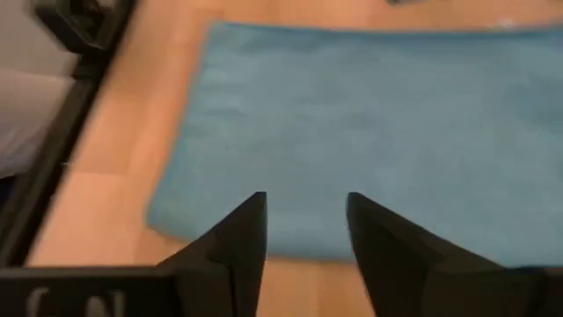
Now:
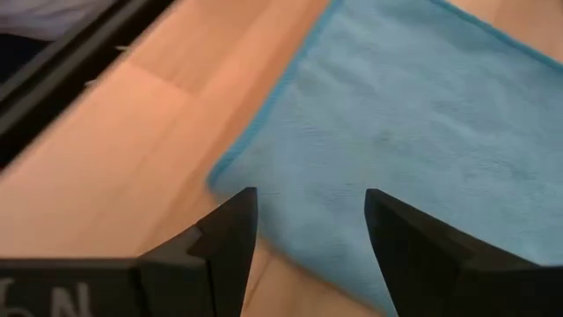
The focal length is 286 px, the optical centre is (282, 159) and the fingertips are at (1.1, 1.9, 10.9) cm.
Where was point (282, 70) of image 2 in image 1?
[178, 129]
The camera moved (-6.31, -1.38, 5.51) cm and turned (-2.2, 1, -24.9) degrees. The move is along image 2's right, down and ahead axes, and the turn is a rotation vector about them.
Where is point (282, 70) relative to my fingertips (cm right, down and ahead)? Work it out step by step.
In image 1: (178, 129)
Lens distortion: small
Corrected for the turn = (178, 129) rotated by (2.2, -1, 24.9) degrees = (197, 75)
Parallax in x = 197 − 282 = -85 px
Pixels from centre = 197 − 282 = -85 px
Depth = (focal length × move right − pixels from centre × move ahead) ÷ parallax = (286 × (-6.31) − (-85) × 5.51) ÷ (-85) = (-1804.66 − (-468.35)) ÷ (-85) = -1336.31 ÷ (-85) = 15.7 cm
Right of the camera = (x − centre x) × depth ÷ focal length = (282 − 282) × 15.7 ÷ 286 = 0.0 cm
Down from the camera = (y − centre y) × depth ÷ focal length = (70 − 159) × 15.7 ÷ 286 = -4.9 cm
From the fingertips = (right, down, depth) − fingertips = (0.0, -4.9, 15.7) − (1.1, 1.9, 10.9) = (-1.1, -6.8, 4.8) cm
If I closed now, would that point be between the fingertips? no
